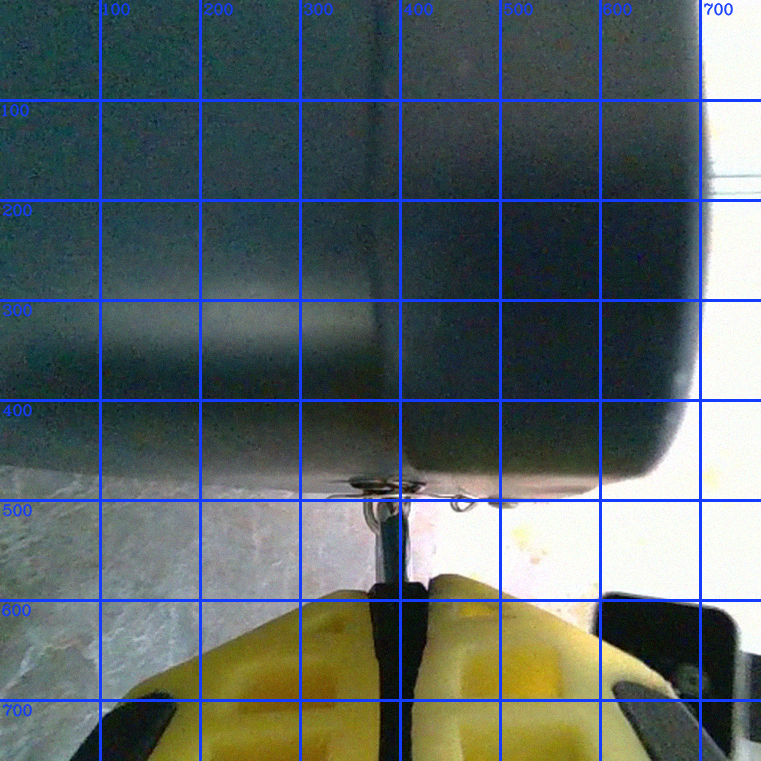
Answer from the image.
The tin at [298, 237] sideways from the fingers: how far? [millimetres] 9 mm left
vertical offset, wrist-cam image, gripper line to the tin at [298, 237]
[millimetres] 61 mm up
